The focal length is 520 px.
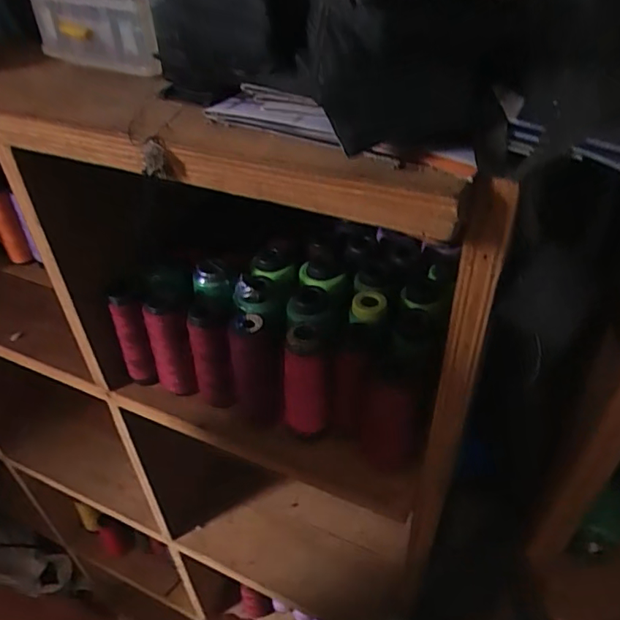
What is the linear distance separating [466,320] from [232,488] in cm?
63.3

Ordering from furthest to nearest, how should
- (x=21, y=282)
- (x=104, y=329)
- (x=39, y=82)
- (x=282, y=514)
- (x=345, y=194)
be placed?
(x=282, y=514) > (x=21, y=282) > (x=104, y=329) > (x=39, y=82) > (x=345, y=194)

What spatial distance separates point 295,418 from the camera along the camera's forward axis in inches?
19.00

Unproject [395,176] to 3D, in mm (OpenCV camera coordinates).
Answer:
(44, -68, 266)

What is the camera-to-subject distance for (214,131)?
1.045 ft

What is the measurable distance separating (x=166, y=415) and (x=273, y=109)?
13.12 inches

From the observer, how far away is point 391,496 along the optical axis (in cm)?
45.1

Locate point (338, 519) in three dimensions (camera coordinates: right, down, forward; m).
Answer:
(0.043, 0.311, 0.775)

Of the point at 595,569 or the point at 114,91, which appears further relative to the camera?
the point at 595,569

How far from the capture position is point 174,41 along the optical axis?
0.352 m

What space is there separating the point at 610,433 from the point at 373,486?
205 millimetres

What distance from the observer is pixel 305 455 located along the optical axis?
486mm

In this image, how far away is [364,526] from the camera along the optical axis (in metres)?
0.763

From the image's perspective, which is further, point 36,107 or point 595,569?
point 595,569

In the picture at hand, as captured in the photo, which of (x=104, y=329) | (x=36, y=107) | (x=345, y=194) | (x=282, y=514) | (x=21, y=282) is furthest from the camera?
(x=282, y=514)

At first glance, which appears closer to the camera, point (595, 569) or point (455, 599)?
point (595, 569)

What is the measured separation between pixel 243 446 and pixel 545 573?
10.90 inches

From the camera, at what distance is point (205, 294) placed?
497mm

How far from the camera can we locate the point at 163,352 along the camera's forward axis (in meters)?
0.489

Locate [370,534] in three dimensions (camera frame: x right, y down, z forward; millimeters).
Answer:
(88, 325, 759)

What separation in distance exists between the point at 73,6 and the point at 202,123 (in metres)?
0.158

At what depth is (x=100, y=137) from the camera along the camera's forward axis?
0.320 metres

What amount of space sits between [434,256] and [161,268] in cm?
26.4
